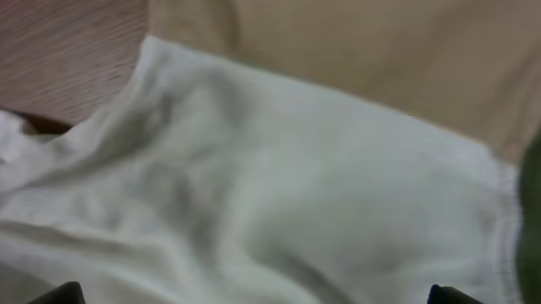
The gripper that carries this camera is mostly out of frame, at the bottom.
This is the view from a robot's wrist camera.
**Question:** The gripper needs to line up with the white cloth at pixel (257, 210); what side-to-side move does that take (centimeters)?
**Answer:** 0.3 to the left

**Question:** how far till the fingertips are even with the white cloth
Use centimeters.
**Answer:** 4.4

